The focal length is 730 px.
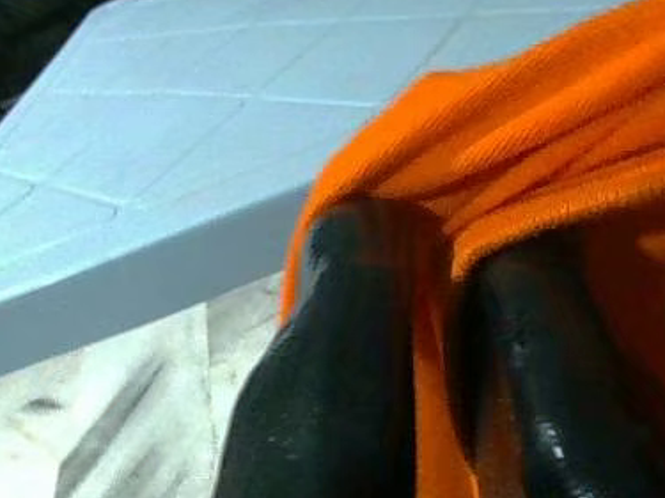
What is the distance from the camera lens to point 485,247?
80 mm

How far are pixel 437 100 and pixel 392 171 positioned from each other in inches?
0.41

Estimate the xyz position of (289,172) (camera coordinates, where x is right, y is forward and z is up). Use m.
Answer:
(-0.020, 0.355, 0.038)

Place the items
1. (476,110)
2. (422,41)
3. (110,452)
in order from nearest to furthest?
(476,110), (422,41), (110,452)

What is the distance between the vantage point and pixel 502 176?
3.24 inches

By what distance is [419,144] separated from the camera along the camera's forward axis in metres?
0.086

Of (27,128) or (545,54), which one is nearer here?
(545,54)

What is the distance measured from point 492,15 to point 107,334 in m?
0.285

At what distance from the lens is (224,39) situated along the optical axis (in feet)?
1.974

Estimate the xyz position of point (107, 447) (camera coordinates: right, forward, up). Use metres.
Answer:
(-0.396, 1.333, -0.351)

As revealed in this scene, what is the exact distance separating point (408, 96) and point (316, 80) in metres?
0.361

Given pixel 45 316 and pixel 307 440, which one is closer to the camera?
pixel 307 440

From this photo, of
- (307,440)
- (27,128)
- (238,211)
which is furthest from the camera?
(27,128)

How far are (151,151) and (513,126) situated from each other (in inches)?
15.52

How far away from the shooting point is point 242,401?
0.065 metres

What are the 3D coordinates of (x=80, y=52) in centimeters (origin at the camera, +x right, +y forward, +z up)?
(-27.0, 78.3, 21.3)

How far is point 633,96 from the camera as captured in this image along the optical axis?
71mm

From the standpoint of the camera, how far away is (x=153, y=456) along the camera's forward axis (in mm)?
1277

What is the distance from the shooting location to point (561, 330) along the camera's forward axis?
6.5 cm

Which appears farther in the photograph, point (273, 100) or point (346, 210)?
point (273, 100)

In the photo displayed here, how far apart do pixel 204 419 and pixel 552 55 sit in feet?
4.222

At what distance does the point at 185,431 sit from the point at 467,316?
128.3 centimetres

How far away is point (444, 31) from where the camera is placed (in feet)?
1.416
